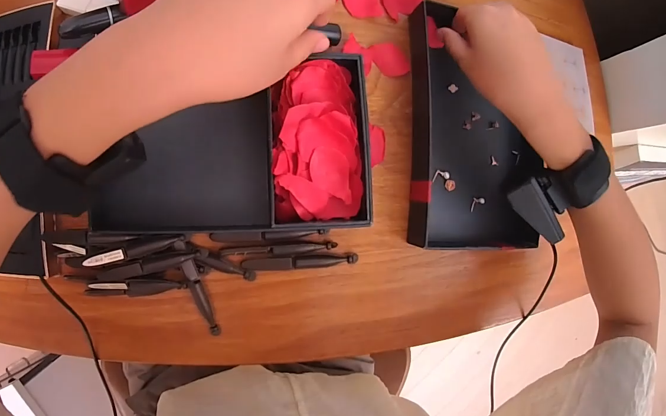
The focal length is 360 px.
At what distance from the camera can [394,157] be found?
29.6 cm

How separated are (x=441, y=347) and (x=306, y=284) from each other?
0.997 metres

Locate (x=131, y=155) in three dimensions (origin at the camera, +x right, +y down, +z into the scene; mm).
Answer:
(-108, -28, 173)

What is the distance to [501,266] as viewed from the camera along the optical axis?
12.99 inches

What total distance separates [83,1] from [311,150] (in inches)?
9.20

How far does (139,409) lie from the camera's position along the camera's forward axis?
0.373 m

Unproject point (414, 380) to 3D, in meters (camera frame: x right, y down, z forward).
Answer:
(0.305, 0.587, 1.127)

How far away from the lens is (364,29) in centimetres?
28.9

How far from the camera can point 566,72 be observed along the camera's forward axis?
33.0cm

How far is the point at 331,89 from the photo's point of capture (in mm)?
252

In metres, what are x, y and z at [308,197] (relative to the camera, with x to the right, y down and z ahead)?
(-0.017, -0.007, 0.245)

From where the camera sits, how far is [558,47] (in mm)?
325

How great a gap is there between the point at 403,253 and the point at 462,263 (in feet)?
0.208

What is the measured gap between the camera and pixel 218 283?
0.274 meters

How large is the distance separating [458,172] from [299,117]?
15.3 cm

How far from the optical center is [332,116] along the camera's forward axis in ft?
0.787
